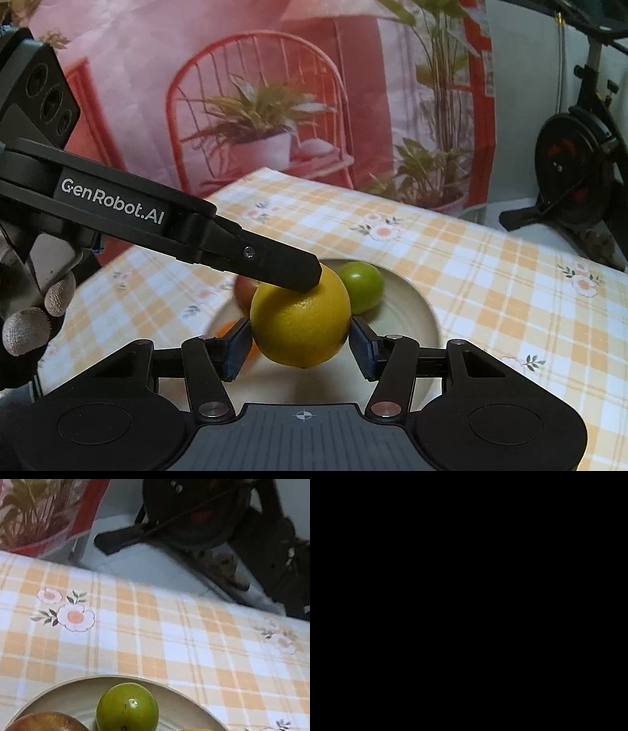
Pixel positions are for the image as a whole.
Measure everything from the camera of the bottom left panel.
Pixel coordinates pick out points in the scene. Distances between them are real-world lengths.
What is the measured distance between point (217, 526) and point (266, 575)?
0.837 feet

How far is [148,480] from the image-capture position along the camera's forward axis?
4.606 feet

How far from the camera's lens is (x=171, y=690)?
0.279 m

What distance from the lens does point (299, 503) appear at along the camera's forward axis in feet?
4.328

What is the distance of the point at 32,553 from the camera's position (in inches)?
33.24

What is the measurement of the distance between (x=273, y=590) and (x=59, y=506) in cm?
80.2

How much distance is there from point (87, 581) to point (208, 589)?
106.8cm

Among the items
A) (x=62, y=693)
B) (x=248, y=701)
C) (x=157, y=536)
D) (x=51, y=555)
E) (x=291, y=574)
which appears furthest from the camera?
(x=157, y=536)

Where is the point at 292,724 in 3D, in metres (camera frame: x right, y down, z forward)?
(0.144, 0.123, 0.337)

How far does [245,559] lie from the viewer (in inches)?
50.52

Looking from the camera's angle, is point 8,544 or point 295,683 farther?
point 8,544

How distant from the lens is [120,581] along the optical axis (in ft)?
1.393

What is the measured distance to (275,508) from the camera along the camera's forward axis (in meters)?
1.126

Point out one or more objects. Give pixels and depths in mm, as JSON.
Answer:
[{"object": "green fruit", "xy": [127, 714], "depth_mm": 231}, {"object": "beige plate", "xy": [60, 693], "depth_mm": 246}, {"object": "exercise bike", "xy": [235, 484], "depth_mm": 1160}]

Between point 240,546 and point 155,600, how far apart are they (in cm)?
95.1

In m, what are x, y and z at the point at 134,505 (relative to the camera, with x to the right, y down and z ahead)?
(-0.103, -0.463, 1.599)

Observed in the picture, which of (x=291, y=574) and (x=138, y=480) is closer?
(x=291, y=574)

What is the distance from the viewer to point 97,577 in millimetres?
413
